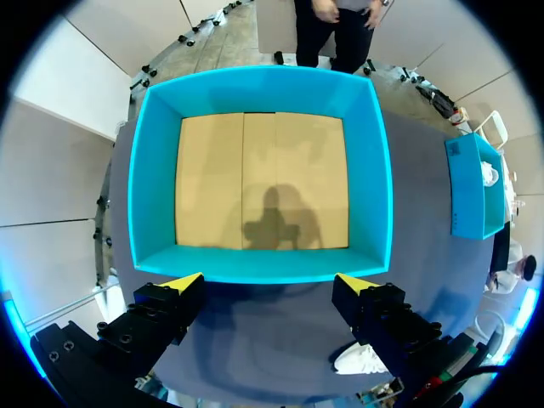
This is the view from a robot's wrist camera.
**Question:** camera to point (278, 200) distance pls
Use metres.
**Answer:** Maybe 0.341 m.

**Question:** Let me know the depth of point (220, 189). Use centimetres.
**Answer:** Depth: 33.9 cm.

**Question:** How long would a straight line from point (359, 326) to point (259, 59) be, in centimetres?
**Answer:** My estimate is 160.1 cm.

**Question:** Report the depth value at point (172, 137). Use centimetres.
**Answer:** Maybe 30.8 cm.

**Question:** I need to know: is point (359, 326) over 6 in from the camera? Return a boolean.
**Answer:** False

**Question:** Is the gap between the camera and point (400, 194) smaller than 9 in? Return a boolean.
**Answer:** False

